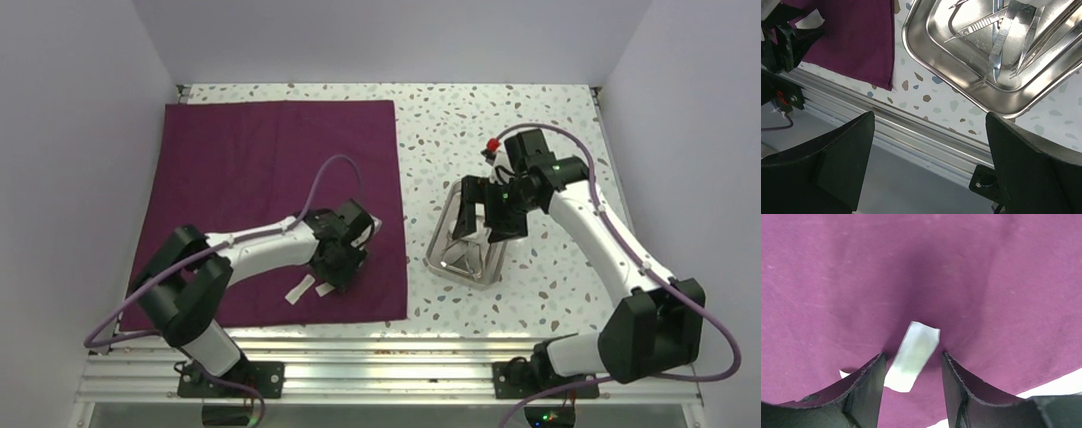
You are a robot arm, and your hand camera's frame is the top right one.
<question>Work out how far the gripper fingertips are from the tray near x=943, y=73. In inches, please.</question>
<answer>Approx. 4.7 inches</answer>
